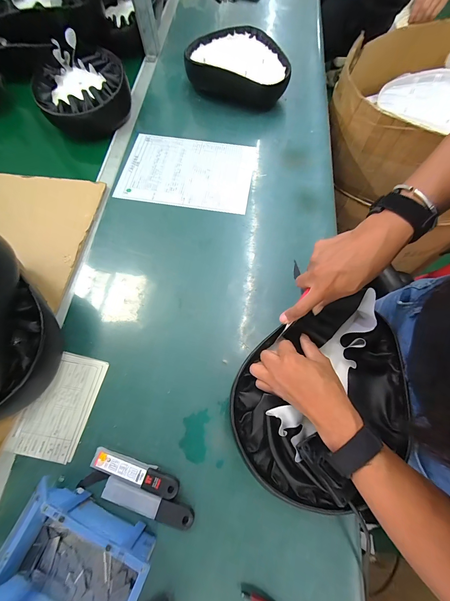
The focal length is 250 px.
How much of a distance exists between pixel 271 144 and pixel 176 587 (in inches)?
32.60

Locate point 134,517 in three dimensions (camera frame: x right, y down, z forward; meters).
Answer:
(-0.124, 0.298, 0.349)

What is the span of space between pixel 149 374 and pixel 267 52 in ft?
2.776

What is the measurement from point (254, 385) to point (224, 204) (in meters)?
0.389

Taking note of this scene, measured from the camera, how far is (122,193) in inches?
22.34

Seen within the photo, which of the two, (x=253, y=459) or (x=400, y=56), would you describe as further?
(x=400, y=56)

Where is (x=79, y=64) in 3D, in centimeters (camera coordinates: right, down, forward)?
(-37.6, -60.9, 65.8)

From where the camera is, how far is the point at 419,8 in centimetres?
74.7

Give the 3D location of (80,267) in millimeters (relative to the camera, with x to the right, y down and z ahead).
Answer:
(-282, -64, 495)

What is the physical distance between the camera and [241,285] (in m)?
0.486

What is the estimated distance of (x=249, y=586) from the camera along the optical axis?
0.325 meters

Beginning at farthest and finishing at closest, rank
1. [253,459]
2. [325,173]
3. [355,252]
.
[325,173] → [253,459] → [355,252]

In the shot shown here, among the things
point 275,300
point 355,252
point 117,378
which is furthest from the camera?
point 275,300

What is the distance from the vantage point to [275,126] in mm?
657

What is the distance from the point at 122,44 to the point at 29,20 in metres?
0.219

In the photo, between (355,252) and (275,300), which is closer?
(355,252)

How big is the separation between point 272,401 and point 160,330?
0.735ft

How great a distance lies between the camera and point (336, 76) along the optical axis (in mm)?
2089

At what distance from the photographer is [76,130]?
0.618 metres

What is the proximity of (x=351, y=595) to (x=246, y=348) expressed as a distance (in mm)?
334

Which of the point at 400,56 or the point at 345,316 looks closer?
the point at 345,316

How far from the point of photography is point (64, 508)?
0.998 ft

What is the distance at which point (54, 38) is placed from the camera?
63.7 cm
